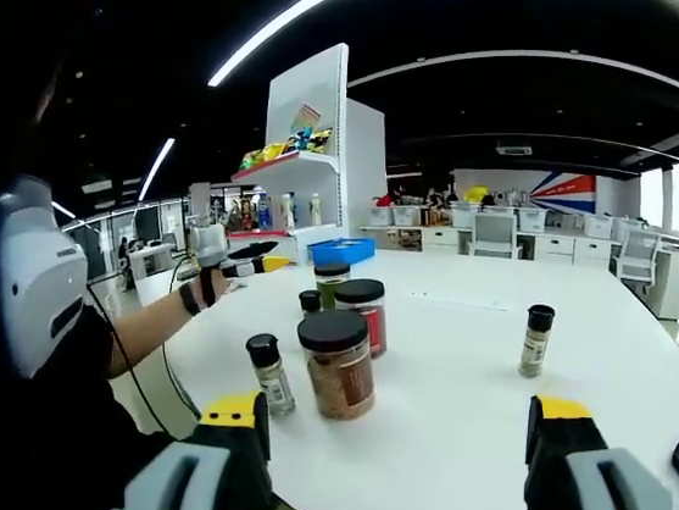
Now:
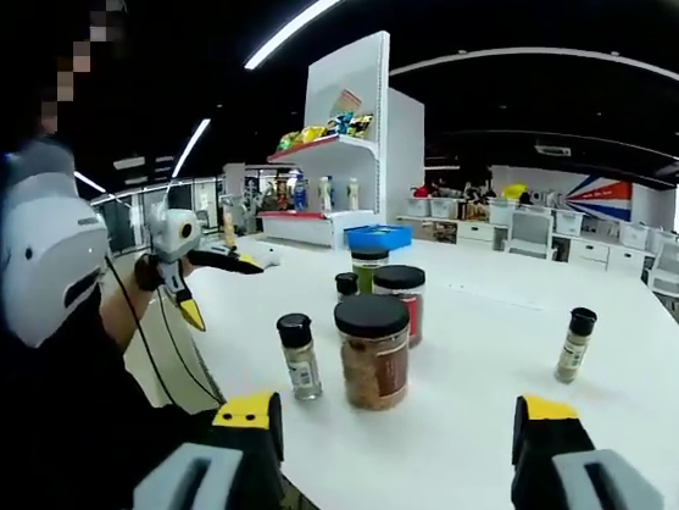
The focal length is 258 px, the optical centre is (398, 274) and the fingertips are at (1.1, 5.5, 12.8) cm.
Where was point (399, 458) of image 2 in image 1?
[372, 462]
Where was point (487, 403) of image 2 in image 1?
[454, 404]
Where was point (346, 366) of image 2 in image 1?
[314, 380]
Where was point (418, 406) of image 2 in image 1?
[386, 413]
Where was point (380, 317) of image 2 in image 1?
[341, 332]
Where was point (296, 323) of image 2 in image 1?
[264, 343]
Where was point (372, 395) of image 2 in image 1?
[341, 406]
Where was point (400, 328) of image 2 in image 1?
[359, 341]
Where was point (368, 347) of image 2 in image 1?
[332, 360]
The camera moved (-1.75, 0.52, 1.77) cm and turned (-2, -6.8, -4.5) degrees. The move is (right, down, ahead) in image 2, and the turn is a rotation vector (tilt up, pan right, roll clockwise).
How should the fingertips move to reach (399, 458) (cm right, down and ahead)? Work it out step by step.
In image 1: (372, 462)
Lens distortion: too large to triangulate
Depth by eye ≈ 21.4 cm
Right of the camera ≈ 0.0 cm
Down from the camera ≈ 18.7 cm
From the fingertips = (right, down, depth) - fingertips = (0.0, 18.7, 21.4) - (1.1, 5.5, 12.8) = (-1.1, 13.2, 8.6) cm
Between the fingers? no
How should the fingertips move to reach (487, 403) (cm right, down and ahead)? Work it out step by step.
In image 1: (454, 404)
Lens distortion: too large to triangulate
Depth by eye ≈ 28.8 cm
Right of the camera ≈ 11.3 cm
Down from the camera ≈ 16.6 cm
From the fingertips = (right, down, depth) - fingertips = (11.3, 16.6, 28.8) - (1.1, 5.5, 12.8) = (10.2, 11.1, 16.0) cm
Between the fingers? no
